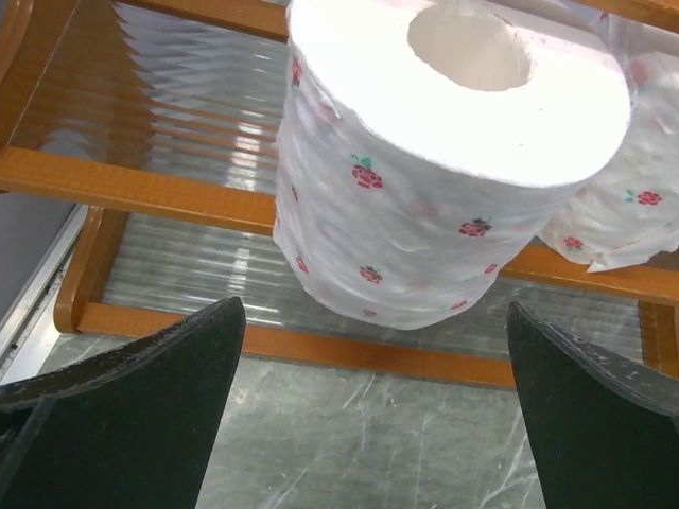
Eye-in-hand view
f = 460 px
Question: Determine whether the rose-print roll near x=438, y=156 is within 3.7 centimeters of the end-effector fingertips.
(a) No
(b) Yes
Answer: (a)

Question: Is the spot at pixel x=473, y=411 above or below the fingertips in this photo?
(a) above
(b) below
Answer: (b)

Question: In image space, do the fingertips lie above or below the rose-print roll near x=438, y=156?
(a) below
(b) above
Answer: (a)

